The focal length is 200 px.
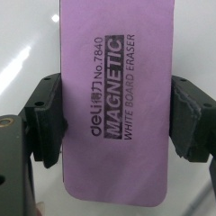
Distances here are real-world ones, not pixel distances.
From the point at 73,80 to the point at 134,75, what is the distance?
0.031 metres

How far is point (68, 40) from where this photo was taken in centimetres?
9.8

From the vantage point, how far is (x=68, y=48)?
0.098 meters

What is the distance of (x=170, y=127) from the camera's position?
0.101 metres

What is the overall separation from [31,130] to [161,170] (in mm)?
66

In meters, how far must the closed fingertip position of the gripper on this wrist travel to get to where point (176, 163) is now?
0.068

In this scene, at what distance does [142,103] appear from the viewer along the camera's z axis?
0.312ft

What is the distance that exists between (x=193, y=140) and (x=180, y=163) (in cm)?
6.1

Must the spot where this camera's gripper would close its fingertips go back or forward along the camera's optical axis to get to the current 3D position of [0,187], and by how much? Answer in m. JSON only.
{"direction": "back", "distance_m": 0.059}

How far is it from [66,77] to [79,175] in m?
0.052

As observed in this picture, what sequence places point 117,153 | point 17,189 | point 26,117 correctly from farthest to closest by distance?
point 117,153 → point 26,117 → point 17,189

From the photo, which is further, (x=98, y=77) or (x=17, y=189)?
(x=98, y=77)

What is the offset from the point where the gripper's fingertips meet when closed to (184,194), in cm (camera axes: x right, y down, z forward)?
(5.2, 6.5, 2.9)

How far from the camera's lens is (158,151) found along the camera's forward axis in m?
0.098

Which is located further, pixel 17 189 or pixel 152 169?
pixel 152 169

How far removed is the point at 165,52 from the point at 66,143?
6.6 cm

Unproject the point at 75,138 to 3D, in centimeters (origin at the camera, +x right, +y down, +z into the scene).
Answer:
(-1.7, 1.6, 10.1)

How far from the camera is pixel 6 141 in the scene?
64mm

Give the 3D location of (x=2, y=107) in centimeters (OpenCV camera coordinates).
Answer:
(-10.0, 0.0, 18.0)

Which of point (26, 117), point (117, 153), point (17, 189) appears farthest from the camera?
point (117, 153)

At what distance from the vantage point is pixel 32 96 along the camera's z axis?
0.086 metres

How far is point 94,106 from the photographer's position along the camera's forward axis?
0.321ft

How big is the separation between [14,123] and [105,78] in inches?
1.80

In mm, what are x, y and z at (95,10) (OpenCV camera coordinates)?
(-6, -47, 94)

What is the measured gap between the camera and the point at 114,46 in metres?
0.094

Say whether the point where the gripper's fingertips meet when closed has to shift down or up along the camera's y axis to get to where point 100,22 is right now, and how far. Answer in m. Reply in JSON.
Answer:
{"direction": "up", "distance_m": 0.036}

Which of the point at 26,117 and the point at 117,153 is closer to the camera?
the point at 26,117
